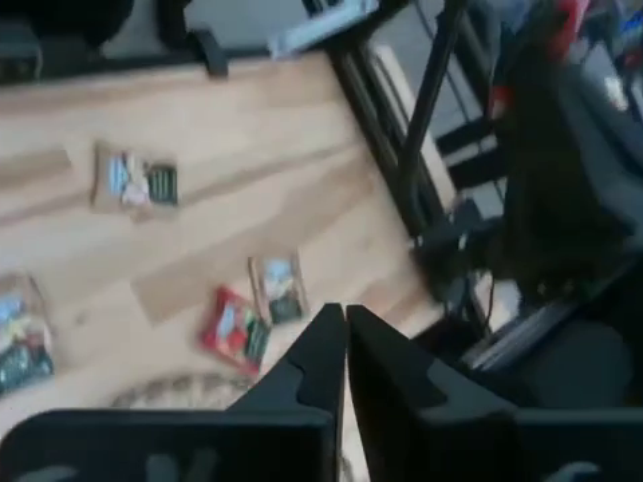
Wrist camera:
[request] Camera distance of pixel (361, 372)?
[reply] 0.086 meters
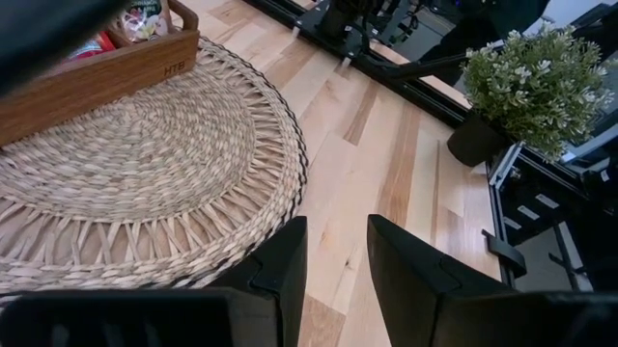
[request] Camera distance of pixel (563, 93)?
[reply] 0.385 meters
